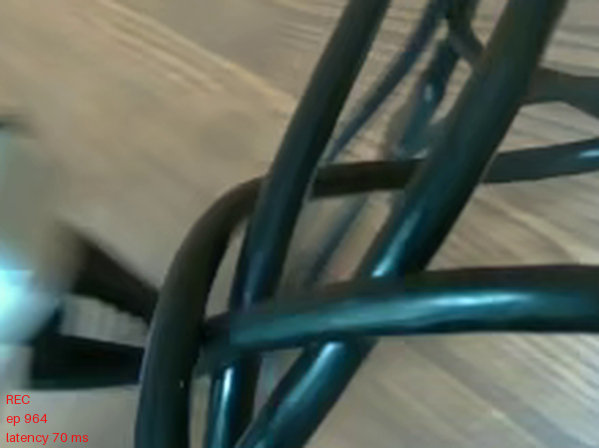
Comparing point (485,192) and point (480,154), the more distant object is point (485,192).
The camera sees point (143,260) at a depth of 53.6 cm.
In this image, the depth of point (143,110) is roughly 55.0 cm.
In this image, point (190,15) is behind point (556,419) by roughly 15.1 cm.
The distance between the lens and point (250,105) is 50.2 cm.
